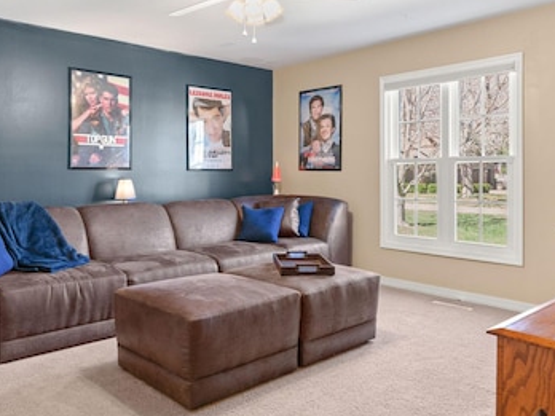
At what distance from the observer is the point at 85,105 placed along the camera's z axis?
463 cm

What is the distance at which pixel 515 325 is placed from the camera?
130 centimetres

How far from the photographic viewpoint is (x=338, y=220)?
543cm

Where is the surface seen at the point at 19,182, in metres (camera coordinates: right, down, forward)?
(-2.29, -0.23, 4.27)

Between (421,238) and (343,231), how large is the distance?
83 cm

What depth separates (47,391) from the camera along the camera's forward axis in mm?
2665

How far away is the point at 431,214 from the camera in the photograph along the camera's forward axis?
5.02 m

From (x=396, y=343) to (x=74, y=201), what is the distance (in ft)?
10.3

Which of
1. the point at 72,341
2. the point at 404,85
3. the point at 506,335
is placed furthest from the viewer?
the point at 404,85

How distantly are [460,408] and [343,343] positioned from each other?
0.85 metres

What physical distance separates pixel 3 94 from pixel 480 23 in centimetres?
422

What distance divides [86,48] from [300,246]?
9.38 feet

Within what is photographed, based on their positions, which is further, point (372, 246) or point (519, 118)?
point (372, 246)

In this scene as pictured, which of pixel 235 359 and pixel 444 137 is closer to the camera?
pixel 235 359

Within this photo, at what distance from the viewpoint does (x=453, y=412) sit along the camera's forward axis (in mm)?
2551

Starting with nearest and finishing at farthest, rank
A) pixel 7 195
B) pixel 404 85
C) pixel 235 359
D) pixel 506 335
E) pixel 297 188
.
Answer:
1. pixel 506 335
2. pixel 235 359
3. pixel 7 195
4. pixel 404 85
5. pixel 297 188

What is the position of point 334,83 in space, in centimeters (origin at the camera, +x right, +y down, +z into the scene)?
(64, -144, 570)

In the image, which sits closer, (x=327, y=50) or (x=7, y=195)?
(x=7, y=195)

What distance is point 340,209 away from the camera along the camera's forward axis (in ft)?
17.9

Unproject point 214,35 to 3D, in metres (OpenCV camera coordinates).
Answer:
(-0.62, -1.68, 4.71)

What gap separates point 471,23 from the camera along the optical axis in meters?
4.47

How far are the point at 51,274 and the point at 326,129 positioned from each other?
3507 mm

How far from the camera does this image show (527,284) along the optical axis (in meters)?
4.33
